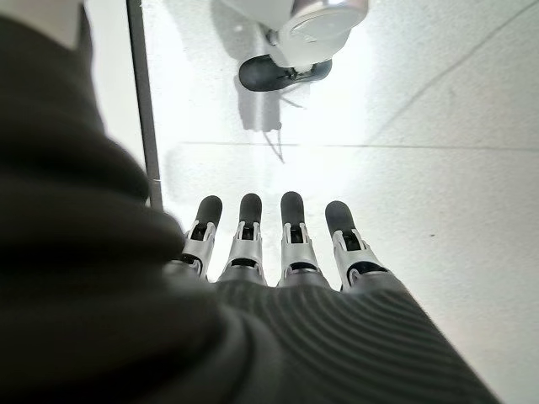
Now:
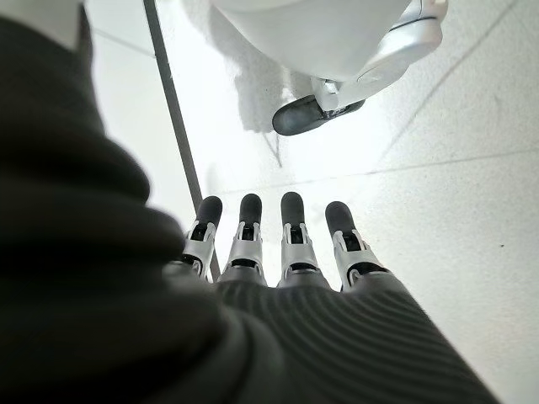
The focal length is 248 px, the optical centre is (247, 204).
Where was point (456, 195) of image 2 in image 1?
[399, 180]
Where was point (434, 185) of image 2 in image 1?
[380, 167]
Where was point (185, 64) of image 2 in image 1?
out of view
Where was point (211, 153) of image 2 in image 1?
[172, 97]
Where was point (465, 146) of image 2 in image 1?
[414, 134]
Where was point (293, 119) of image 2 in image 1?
[260, 73]
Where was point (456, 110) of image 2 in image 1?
[412, 96]
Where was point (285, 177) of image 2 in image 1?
[243, 136]
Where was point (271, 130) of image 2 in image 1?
[238, 82]
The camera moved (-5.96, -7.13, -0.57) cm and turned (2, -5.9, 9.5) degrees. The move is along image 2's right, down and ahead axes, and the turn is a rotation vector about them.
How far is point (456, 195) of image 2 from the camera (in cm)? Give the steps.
Match in image 1: (399, 180)
Lens distortion: small
Corrected for the turn = (399, 180) rotated by (-2, 5.9, -9.5) degrees = (430, 159)
Disparity in y = 159 - 195 = -36 px
Pixels from centre = 159 - 204 = -45 px
Depth = (focal length · move down - pixels from centre · move ahead) / disparity = (248 · (-7.13) - (-45) · (-0.57)) / (-36) = (-1768.24 - 25.65) / (-36) = -1793.89 / (-36) = 49.8 cm
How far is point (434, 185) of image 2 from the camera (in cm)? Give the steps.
Match in image 1: (380, 167)
Lens distortion: small
Corrected for the turn = (380, 167) rotated by (-2, 5.9, -9.5) degrees = (406, 149)
Disparity in y = 149 - 185 = -36 px
Pixels from centre = 149 - 204 = -55 px
Depth = (focal length · move down - pixels from centre · move ahead) / disparity = (248 · (-7.13) - (-55) · (-0.57)) / (-36) = (-1768.24 - 31.35) / (-36) = -1799.59 / (-36) = 50.0 cm
